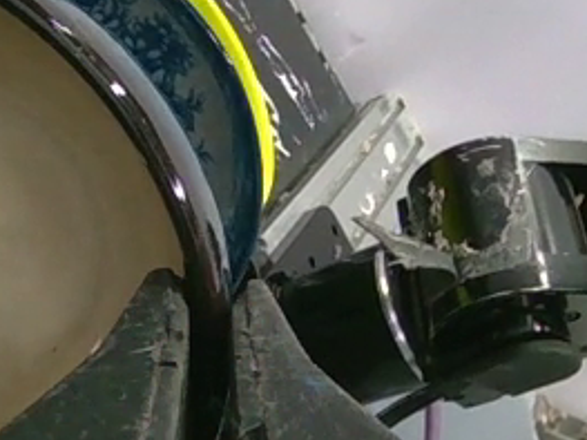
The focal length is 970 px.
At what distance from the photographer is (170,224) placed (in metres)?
0.140

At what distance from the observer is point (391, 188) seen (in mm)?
603

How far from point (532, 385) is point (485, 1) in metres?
0.330

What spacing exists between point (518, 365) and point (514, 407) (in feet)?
1.109

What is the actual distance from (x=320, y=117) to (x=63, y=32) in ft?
1.470

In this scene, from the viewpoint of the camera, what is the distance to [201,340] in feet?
0.421

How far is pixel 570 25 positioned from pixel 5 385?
0.523 metres

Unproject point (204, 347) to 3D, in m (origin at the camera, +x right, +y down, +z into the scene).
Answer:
(-0.012, 0.017, 0.128)

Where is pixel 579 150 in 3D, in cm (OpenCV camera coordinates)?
(10.6, -2.6, 36.7)

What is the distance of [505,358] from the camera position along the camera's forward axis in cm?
34.6

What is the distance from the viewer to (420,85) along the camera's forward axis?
658 millimetres

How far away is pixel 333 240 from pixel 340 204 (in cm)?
3.9

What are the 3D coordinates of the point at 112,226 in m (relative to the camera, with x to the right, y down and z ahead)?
(-0.028, 0.001, 0.150)

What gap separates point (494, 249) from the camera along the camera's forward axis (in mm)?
343

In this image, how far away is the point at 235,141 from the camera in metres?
0.229

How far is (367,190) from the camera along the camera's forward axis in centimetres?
56.8

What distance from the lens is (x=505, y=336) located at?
0.346 m
